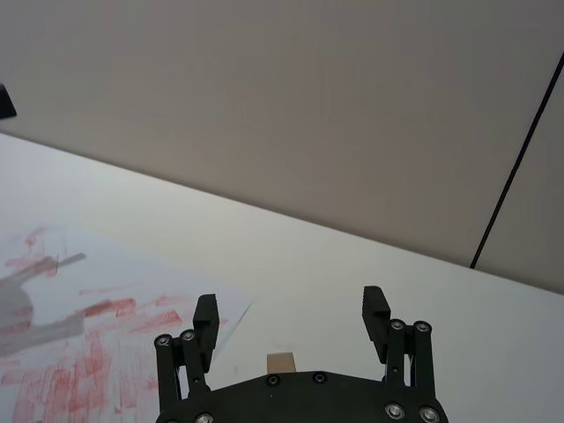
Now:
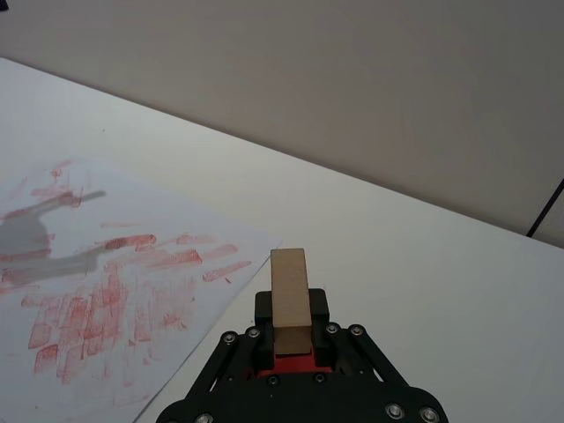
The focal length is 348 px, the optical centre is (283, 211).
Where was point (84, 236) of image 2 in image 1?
[63, 305]
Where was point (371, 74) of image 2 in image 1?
[326, 135]
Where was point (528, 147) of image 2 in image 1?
[465, 193]
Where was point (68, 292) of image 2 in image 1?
[50, 364]
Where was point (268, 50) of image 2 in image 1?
[232, 115]
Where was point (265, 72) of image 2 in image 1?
[231, 134]
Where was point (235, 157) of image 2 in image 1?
[207, 213]
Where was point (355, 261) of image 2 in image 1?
[324, 308]
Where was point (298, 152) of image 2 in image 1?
[265, 204]
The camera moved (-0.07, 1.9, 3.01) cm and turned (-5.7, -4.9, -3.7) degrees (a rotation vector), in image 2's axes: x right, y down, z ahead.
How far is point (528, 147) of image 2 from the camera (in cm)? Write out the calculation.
Same point in image 1: (465, 193)
Lens distortion: small
Corrected for the turn = (465, 193) rotated by (5.7, 4.9, 3.7) degrees = (509, 170)
Shift in y = 170 - 147 = 23 px
Pixels from centre = 170 - 211 = -41 px
Depth = (focal length * move down - pixels from centre * move ahead) / shift = (348 * 1.9 - (-41) * 3.01) / 23 = (661.2 - (-123.41)) / 23 = 784.61 / 23 = 34.1 cm
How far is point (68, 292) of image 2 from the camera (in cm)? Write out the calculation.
Same point in image 1: (50, 364)
Lens distortion: small
Corrected for the turn = (50, 364) rotated by (5.7, 4.9, 3.7) degrees = (90, 305)
Shift in x = 90 - 68 = 22 px
Pixels from centre = 90 - 283 = -193 px
Depth = (focal length * move right - pixels from centre * move ahead) / shift = (348 * (-0.07) - (-193) * 3.01) / 22 = (-24.36 - (-580.93)) / 22 = 556.57 / 22 = 25.3 cm
